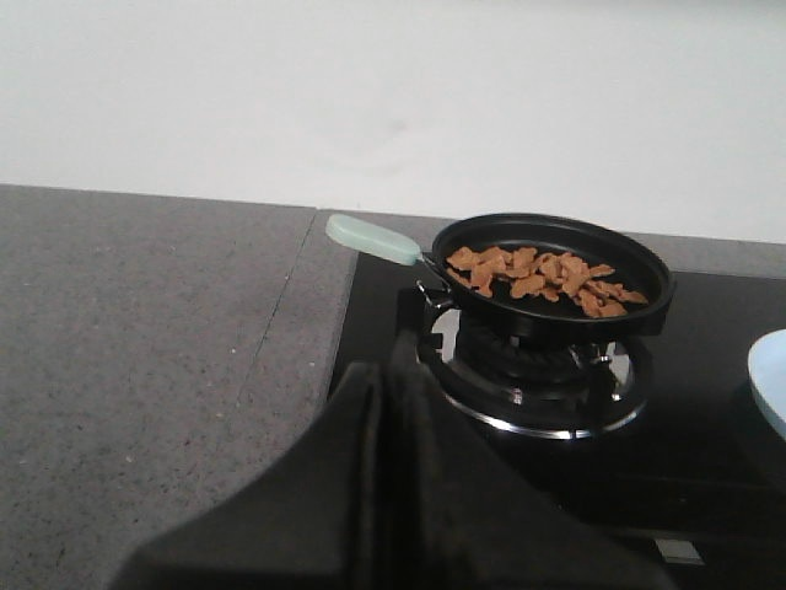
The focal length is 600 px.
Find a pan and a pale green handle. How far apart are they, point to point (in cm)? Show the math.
Pan: at (544, 322), depth ≈ 35.9 cm
Pale green handle: at (353, 232), depth ≈ 38.5 cm
Offset across the image ≈ 12.8 cm
Depth offset = 38.5 - 35.9 = 2.6 cm
Total distance = √(offset across the image² + depth offset²) = √(12.8² + 2.6²) = 13.1 cm
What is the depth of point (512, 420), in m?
0.40
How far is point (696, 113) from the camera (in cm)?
64.1
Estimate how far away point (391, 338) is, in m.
0.49
